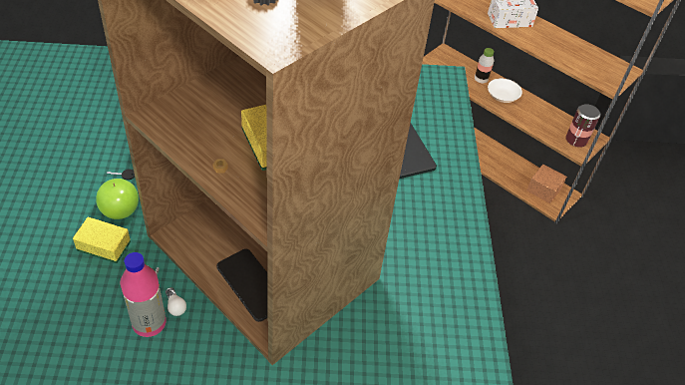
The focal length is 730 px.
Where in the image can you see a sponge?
(102, 239)

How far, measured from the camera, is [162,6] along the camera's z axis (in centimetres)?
106.6

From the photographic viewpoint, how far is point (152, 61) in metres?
1.117

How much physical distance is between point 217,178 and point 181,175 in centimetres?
29.3

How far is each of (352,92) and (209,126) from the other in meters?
0.334

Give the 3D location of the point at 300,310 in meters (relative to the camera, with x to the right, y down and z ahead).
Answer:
(-0.068, 0.193, 1.186)

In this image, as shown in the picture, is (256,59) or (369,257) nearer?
(256,59)

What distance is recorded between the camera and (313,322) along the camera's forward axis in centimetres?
126.0

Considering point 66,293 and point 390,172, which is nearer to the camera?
point 390,172

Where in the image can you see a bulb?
(174, 303)

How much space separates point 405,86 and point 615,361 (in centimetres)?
142.9

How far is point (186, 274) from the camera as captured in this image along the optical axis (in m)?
1.336

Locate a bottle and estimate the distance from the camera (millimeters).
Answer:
(143, 296), 1161 millimeters

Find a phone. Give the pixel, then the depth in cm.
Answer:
(247, 281), 132.2 cm

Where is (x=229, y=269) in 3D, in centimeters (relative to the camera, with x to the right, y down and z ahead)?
(-20.8, 14.3, 133.6)

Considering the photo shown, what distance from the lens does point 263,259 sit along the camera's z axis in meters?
1.366

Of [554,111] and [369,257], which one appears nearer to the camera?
[369,257]

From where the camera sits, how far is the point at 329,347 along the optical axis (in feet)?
4.166

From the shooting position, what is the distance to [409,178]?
1.545 meters

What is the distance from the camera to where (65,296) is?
1.293 meters

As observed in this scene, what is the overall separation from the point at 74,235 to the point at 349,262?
0.527m
